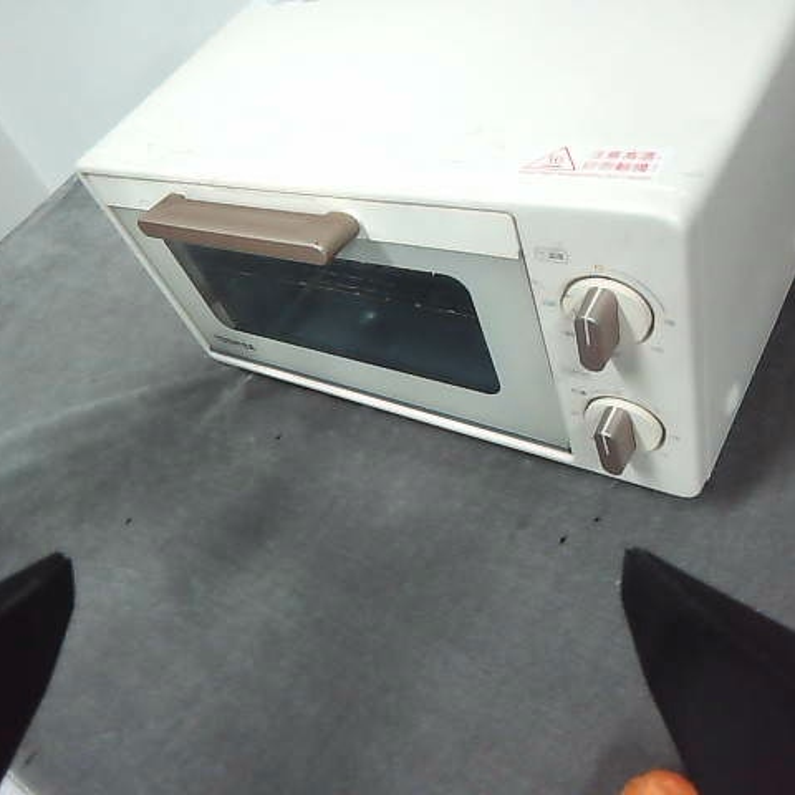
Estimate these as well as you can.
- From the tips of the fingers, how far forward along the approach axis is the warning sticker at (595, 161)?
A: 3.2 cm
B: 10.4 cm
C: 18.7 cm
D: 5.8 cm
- C: 18.7 cm
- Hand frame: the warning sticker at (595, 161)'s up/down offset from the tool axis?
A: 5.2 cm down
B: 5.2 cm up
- B: 5.2 cm up
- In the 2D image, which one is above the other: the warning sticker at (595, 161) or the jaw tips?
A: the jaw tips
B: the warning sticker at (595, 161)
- B: the warning sticker at (595, 161)
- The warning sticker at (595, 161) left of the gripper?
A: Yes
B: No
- B: No
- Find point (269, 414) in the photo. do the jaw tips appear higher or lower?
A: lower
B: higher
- A: lower
